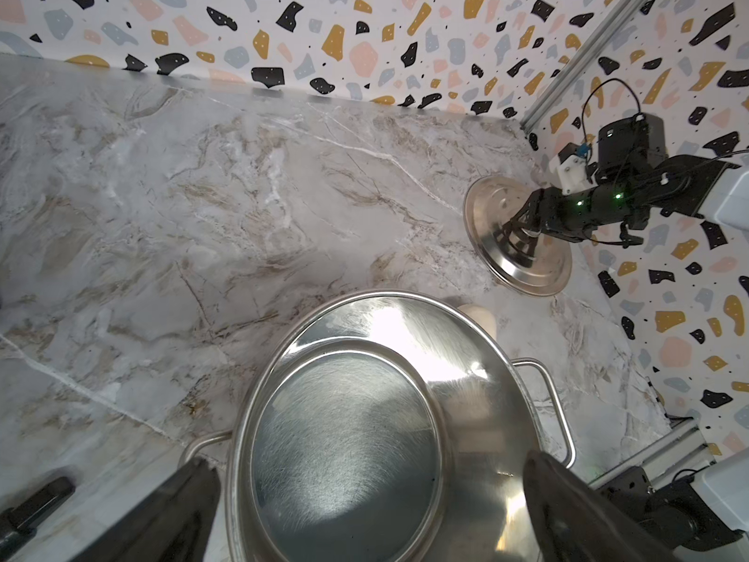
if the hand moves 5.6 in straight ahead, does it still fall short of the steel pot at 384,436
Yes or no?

yes

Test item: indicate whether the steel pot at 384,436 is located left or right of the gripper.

right

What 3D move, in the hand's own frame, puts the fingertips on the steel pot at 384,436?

right by 0.6 in, then down by 9.5 in, then forward by 8.4 in

